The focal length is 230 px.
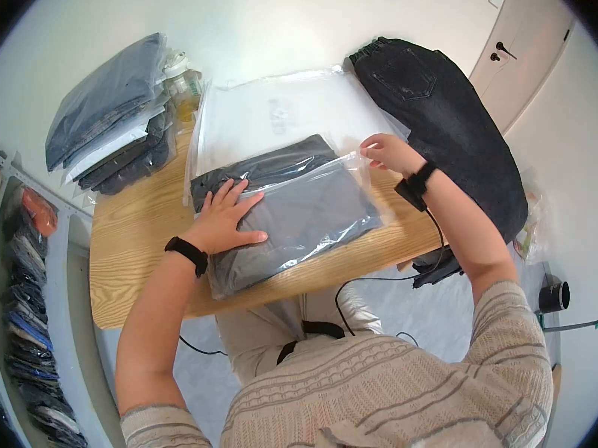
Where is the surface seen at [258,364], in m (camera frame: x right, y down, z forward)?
(-0.103, 0.348, 0.489)

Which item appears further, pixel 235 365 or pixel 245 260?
pixel 235 365

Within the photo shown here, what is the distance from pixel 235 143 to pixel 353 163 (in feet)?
0.892

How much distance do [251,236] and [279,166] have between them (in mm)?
151

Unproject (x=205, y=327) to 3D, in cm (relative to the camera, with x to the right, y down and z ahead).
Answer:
(-48.5, 53.1, 103.1)

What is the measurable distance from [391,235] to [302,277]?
187 mm

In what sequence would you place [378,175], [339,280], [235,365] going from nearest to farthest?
[339,280] < [378,175] < [235,365]

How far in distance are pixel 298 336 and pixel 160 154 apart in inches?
24.81

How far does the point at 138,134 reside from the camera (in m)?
0.357

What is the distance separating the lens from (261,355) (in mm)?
506

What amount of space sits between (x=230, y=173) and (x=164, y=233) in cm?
18.6

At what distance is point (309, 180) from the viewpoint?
417 mm

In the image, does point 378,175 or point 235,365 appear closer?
point 378,175

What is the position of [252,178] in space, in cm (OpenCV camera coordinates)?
(-8.9, -8.6, 42.6)

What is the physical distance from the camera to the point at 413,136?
1.473 feet

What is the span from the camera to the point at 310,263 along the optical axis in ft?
1.302

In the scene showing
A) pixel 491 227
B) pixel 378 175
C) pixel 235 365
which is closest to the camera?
pixel 491 227

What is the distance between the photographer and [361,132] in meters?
0.501

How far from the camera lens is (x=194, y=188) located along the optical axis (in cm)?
41.6

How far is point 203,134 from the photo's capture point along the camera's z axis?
1.678ft

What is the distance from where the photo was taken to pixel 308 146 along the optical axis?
0.448 meters

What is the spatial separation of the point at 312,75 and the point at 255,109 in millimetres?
225
